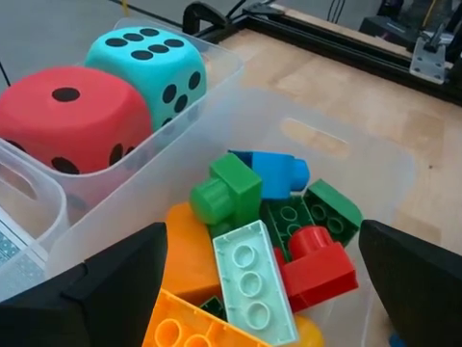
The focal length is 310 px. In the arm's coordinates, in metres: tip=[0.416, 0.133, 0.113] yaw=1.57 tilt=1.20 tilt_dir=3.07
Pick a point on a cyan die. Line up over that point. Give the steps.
Cyan die: at (148, 63)
Spot straight below the gripper: (228, 323)
Offset right in the image ≈ -0.072 m
Offset up in the image ≈ 0.164 m
Image right, in the arm's axes = (cos(yaw), sin(yaw)) = (cos(1.57), sin(1.57)) = (0.001, 1.000)
Image up, in the arm's axes = (-sin(yaw), cos(yaw)) = (-1.000, 0.001)
Move = offset right × image right + offset up × image up = -0.072 × (0.001, 1.000) + 0.164 × (-1.000, 0.001) = (-0.164, -0.072) m
New position = tip + move = (0.416, 0.133) + (-0.164, -0.072) = (0.252, 0.061) m
Distance to move = √((-0.164)² + (-0.072)²) = 0.179 m
Lined up to begin with (within 0.02 m)? 0.179 ≥ 0.02, so no
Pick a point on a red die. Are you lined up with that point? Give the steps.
Red die: at (66, 121)
Spot straight below the gripper: (228, 323)
Offset right in the image ≈ -0.105 m
Offset up in the image ≈ 0.089 m
Image right, in the arm's axes = (cos(yaw), sin(yaw)) = (cos(1.57), sin(1.57)) = (0.001, 1.000)
Image up, in the arm's axes = (-sin(yaw), cos(yaw)) = (-1.000, 0.001)
Move = offset right × image right + offset up × image up = -0.105 × (0.001, 1.000) + 0.089 × (-1.000, 0.001) = (-0.089, -0.105) m
New position = tip + move = (0.416, 0.133) + (-0.089, -0.105) = (0.327, 0.028) m
Distance to move = √((-0.089)² + (-0.105)²) = 0.138 m
Lined up (within 0.02 m)? 0.138 ≥ 0.02, so no
